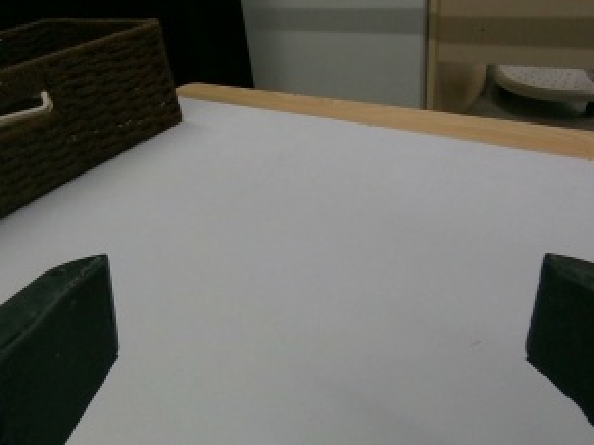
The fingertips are 5.1 inches off the table.
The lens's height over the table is 8.1 inches.
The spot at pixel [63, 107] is 2.9 inches above the table.
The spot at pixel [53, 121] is 2.6 inches above the table.
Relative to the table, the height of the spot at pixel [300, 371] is 0.0 inches.
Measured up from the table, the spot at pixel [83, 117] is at 2.2 inches.
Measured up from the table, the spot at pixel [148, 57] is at 3.4 inches.
